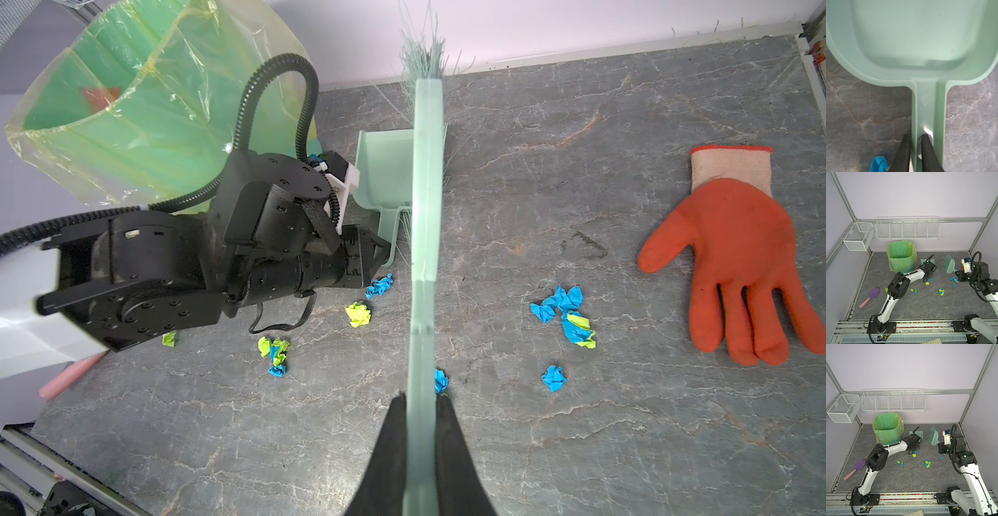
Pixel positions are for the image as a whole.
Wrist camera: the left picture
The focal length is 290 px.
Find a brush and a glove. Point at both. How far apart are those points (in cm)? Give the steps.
Brush: pixel (427, 202), depth: about 9.4 cm
Glove: pixel (742, 250), depth: about 28.1 cm
Offset across the image: about 31.3 cm
Depth offset = 28.1 - 9.4 = 18.7 cm
Straight-line distance = sqrt(offset across the image^2 + depth offset^2) = sqrt(31.3^2 + 18.7^2) = 36.5 cm
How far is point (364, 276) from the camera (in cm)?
32.1
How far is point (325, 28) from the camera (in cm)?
52.8
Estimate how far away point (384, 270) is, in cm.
41.7
